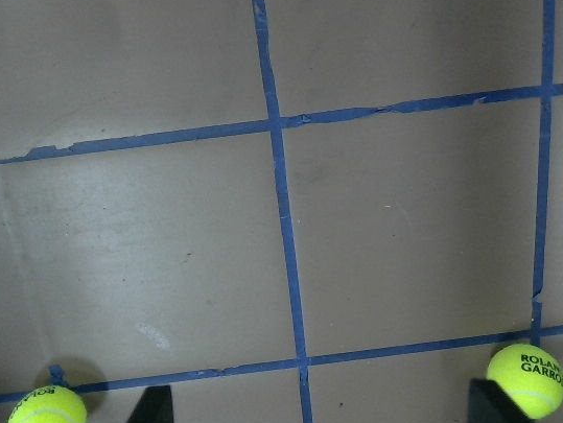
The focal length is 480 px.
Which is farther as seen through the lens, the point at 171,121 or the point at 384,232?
the point at 384,232

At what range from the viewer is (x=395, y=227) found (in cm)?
44.7

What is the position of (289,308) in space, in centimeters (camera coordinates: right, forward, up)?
(0.8, 46.7, -9.4)

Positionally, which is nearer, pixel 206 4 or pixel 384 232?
pixel 206 4

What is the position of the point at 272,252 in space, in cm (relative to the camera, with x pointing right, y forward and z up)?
(-0.9, 45.0, -3.8)

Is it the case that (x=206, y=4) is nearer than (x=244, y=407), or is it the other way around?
(x=206, y=4)

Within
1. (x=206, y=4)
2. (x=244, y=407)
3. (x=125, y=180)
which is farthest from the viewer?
(x=244, y=407)

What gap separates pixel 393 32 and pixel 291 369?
0.329 m

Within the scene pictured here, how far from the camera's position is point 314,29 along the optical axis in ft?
1.303

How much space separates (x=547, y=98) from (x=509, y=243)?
0.135m

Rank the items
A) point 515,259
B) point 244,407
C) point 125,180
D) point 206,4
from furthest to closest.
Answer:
point 244,407, point 515,259, point 125,180, point 206,4

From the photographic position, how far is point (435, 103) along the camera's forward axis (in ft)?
1.367

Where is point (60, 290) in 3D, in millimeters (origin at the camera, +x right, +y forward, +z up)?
(-208, 454, -75)

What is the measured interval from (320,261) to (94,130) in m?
0.232

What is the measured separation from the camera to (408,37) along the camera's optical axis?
401 millimetres

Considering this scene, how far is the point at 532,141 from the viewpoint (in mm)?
429

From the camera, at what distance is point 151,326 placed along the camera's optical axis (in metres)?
0.467

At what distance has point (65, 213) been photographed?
0.433 m

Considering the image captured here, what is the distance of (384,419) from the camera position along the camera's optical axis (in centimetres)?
50.6

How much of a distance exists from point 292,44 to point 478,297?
29.6 centimetres

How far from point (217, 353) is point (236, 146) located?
0.206 meters

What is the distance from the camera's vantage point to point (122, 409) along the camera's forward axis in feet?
1.613

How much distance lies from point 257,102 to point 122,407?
335 mm
